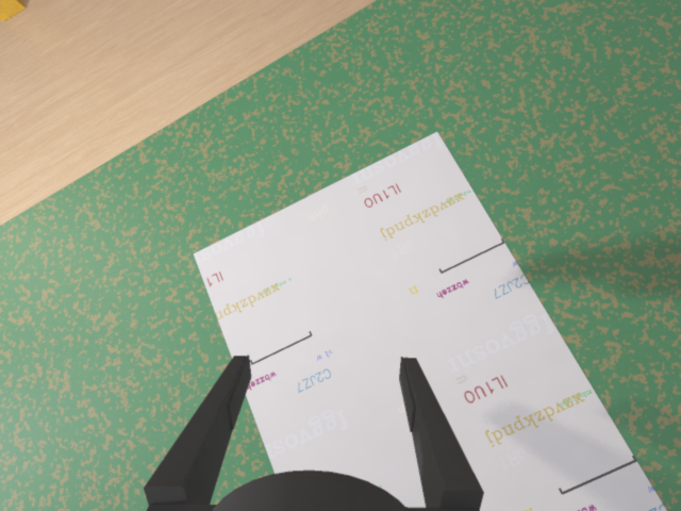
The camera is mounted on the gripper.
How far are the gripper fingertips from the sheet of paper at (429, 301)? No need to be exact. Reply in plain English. Looks like 10 cm.
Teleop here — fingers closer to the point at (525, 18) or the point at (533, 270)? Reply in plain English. I'd say the point at (533, 270).
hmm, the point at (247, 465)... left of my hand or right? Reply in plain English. Should be left.
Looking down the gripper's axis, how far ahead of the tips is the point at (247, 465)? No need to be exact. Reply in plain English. It's 3 cm.
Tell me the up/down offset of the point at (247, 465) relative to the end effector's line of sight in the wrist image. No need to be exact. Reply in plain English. It's 11 cm down.
